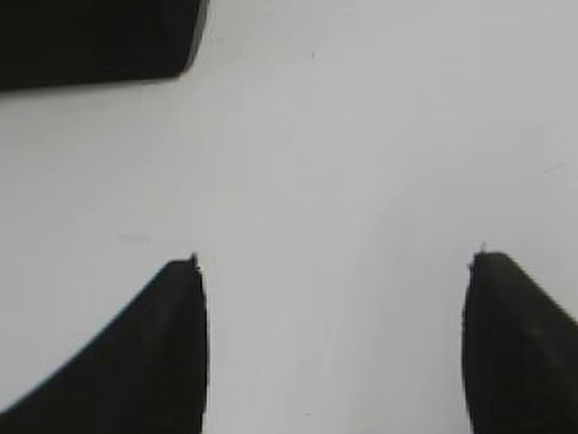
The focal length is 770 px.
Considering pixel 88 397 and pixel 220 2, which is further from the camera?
pixel 220 2

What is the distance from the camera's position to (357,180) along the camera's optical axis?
15.53 inches

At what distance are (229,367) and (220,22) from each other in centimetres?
21.2

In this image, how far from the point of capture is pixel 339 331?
0.356m

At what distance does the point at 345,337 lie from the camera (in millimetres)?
355

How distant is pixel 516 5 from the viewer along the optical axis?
1.456 feet

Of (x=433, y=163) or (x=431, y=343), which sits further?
(x=433, y=163)

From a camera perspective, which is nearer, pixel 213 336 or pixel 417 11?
pixel 213 336

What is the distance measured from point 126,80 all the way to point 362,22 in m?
0.141

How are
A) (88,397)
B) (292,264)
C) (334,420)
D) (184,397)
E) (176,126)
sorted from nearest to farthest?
(88,397), (184,397), (334,420), (292,264), (176,126)

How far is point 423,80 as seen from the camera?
42.3 cm

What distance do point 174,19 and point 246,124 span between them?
0.068m

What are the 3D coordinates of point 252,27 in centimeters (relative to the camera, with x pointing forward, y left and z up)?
(45.5, 2.2, 11.3)

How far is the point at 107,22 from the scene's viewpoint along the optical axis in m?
0.404

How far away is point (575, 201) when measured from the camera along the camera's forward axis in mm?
376

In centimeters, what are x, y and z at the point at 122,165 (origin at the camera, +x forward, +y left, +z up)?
(41.4, 8.7, 2.8)

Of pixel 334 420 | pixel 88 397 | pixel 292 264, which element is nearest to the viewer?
pixel 88 397

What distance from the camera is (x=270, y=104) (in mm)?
425

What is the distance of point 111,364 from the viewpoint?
0.089 metres

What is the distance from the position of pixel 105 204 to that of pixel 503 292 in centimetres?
32.4

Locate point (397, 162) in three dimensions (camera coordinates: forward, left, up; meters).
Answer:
(0.398, -0.056, 0.029)

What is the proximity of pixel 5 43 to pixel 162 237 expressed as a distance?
0.133 meters

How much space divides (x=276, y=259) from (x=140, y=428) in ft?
0.956
